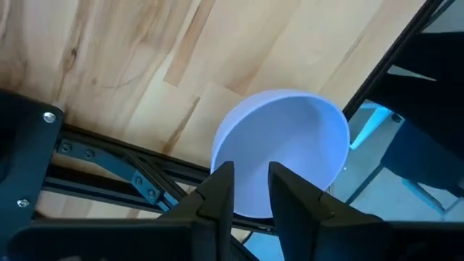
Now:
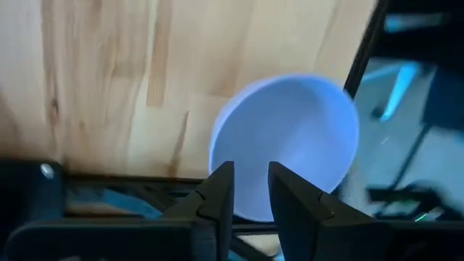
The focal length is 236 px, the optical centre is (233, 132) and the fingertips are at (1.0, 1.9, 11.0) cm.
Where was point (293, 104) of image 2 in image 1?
[299, 118]
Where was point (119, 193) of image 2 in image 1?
[114, 157]
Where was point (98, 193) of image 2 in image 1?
[92, 151]
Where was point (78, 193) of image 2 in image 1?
[72, 148]
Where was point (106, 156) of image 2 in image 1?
[108, 117]
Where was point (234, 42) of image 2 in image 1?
[263, 47]
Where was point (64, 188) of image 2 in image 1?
[59, 139]
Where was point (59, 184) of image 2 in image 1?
[56, 134]
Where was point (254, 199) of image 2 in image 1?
[244, 196]
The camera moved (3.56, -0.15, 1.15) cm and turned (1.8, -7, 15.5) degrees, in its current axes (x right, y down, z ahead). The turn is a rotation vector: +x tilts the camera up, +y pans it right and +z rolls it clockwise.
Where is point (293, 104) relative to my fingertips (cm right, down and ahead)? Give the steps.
In image 1: (299, 118)
Lens distortion: small
With the camera's turn undone = (299, 118) rotated by (-1.8, 7, -15.5) degrees = (325, 103)
Parallax in x = 325 - 293 = 32 px
Pixels from centre = 325 - 233 = 92 px
Depth = (focal length × move right - pixels from centre × move ahead) / parallax = (236 × 3.56 - 92 × 1.15) / 32 = (840.16 - 105.8) / 32 = 734.36 / 32 = 22.9 cm
Right of the camera = (x - centre x) × depth / focal length = (293 - 233) × 22.9 / 236 = 5.8 cm
Down from the camera = (y - centre y) × depth / focal length = (104 - 132) × 22.9 / 236 = -2.7 cm
From the fingertips = (right, down, depth) - fingertips = (5.8, -2.7, 22.9) - (1.0, 1.9, 11.0) = (4.8, -4.6, 11.9) cm
Between the fingers? no
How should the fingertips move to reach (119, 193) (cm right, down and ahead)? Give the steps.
In image 1: (114, 157)
Lens distortion: small
With the camera's turn undone = (114, 157) rotated by (-1.8, 7, -15.5) degrees = (159, 189)
Parallax in x = 159 - 119 = 40 px
Pixels from centre = 159 - 233 = -74 px
Depth = (focal length × move right - pixels from centre × move ahead) / parallax = (236 × 3.56 - (-74) × 1.15) / 40 = (840.16 - (-85.1)) / 40 = 925.26 / 40 = 23.1 cm
Right of the camera = (x - centre x) × depth / focal length = (119 - 233) × 23.1 / 236 = -11.2 cm
Down from the camera = (y - centre y) × depth / focal length = (193 - 132) × 23.1 / 236 = 6.0 cm
From the fingertips = (right, down, depth) - fingertips = (-11.2, 6.0, 23.1) - (1.0, 1.9, 11.0) = (-12.2, 4.1, 12.1) cm
Between the fingers? no
